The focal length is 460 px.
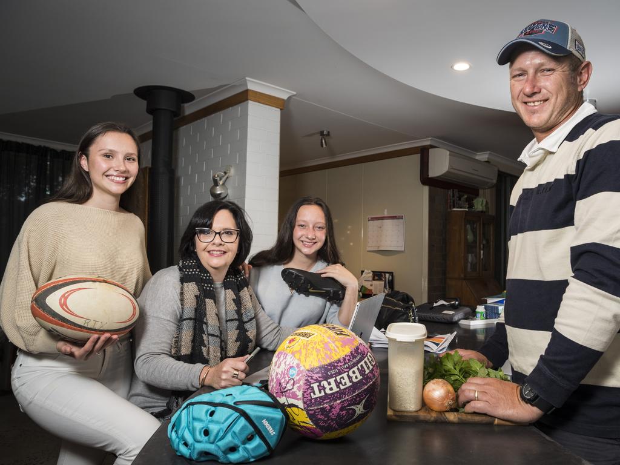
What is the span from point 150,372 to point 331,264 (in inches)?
47.1

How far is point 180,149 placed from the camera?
5.14 metres

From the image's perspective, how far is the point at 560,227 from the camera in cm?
109

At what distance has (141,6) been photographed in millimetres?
2820

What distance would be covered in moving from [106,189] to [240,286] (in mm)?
648

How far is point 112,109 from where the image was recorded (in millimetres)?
4969

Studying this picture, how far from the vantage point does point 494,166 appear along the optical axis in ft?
22.4

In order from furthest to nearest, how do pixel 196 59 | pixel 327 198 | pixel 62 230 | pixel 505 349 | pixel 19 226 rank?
1. pixel 327 198
2. pixel 19 226
3. pixel 196 59
4. pixel 62 230
5. pixel 505 349

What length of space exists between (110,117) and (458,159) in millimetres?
4360

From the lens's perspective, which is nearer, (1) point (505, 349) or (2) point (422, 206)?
(1) point (505, 349)

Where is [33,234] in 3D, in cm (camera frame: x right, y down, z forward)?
(-96, 1, 158)

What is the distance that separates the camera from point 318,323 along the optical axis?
7.45 ft

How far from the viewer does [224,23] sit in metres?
3.03

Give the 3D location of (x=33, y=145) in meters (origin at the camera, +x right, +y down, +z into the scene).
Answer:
(-3.73, -1.17, 6.15)

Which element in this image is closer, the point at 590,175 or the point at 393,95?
the point at 590,175

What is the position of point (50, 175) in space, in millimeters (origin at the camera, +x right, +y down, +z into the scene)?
(-3587, -791, 6305)

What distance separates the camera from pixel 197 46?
11.1ft

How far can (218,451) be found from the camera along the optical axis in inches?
30.3

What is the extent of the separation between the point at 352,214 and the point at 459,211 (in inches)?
62.3

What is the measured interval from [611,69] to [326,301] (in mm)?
2667

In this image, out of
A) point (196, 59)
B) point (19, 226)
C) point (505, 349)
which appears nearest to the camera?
point (505, 349)

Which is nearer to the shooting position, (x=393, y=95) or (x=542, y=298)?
(x=542, y=298)

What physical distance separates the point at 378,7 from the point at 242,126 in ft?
6.84
